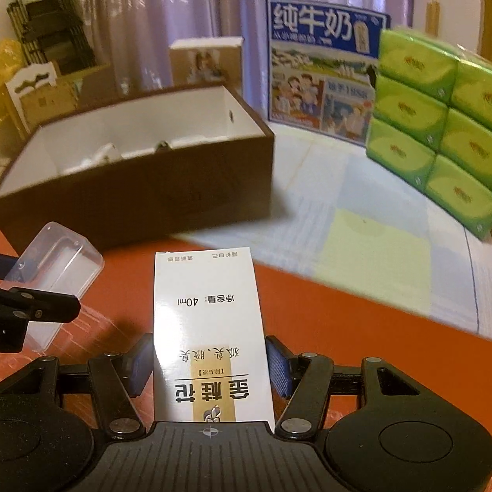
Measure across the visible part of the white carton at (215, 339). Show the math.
Real span ≈ 5.1 cm
Edge pixels: (153, 341), (264, 338)
Apparent span = √((264 − 153)² + (341 − 338)²) = 111 px
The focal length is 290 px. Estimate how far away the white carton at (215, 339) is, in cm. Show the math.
Distance = focal length × real span / apparent span = 290 × 5.1 / 111 = 13.3 cm
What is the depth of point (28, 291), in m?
0.136
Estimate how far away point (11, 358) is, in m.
0.259
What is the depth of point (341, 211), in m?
0.367
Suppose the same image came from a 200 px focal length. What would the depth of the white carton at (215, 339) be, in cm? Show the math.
Distance = focal length × real span / apparent span = 200 × 5.1 / 111 = 9.2 cm
